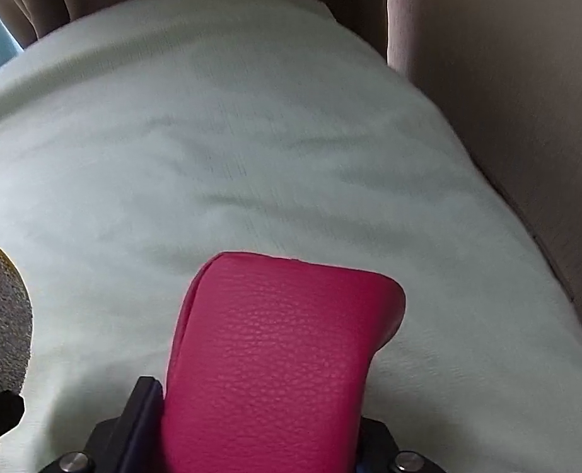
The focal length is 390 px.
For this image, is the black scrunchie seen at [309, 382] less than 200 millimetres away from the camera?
not in frame
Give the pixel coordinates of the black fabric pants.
not found
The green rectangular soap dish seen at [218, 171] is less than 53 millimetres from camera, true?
not visible
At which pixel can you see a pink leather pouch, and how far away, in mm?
[268, 413], 84 millimetres
